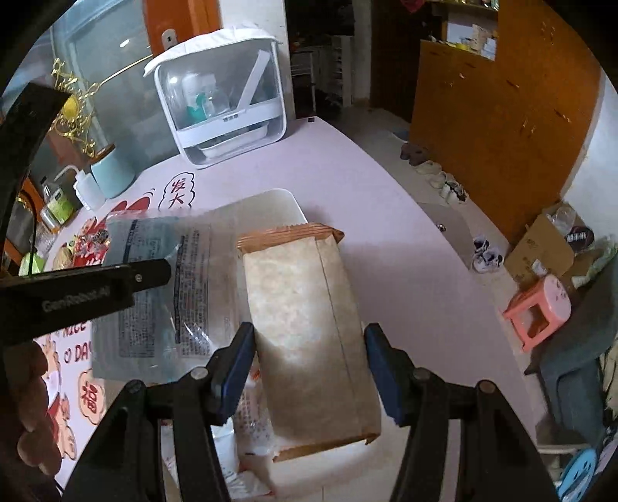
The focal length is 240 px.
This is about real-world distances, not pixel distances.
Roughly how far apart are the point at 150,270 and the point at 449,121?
1938mm

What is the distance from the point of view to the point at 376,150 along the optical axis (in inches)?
70.89

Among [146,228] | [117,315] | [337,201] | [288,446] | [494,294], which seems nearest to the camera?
[288,446]

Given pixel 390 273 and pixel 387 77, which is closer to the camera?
pixel 390 273

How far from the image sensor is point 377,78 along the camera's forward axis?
220.8 centimetres

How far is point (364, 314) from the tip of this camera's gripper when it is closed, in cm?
14.5

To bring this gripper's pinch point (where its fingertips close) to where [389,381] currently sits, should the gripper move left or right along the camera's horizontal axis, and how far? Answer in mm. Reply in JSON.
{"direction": "right", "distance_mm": 29}

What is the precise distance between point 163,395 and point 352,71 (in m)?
3.278

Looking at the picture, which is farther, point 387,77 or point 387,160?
point 387,77

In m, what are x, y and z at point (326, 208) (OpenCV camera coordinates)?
(0.025, -0.089, 0.360)

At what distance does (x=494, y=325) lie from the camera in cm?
22.9

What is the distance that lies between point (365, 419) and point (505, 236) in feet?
5.667

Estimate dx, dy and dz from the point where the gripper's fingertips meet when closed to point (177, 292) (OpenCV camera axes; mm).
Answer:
(-96, -18, 21)

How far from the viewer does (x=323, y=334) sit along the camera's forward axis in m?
0.111

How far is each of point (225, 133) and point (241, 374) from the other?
1.577 feet

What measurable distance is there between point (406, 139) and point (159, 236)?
234.2 cm

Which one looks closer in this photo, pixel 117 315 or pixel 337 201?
pixel 117 315

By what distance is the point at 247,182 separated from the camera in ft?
1.376

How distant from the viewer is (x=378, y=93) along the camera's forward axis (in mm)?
2383

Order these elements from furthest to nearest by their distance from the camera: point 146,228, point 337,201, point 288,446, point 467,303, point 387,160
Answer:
point 387,160 → point 337,201 → point 467,303 → point 146,228 → point 288,446

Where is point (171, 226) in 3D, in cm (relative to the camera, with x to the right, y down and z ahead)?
(-10.8, -3.1, 16.0)

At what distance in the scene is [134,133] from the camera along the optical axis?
0.470 metres

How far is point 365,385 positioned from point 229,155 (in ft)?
1.734

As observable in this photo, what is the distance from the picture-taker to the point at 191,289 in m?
0.156

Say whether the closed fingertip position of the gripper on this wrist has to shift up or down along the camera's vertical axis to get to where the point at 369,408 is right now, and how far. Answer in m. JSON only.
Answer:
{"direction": "down", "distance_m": 0.033}

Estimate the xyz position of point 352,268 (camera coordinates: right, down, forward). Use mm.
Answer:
(54, 3, 296)

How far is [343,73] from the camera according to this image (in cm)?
214.1
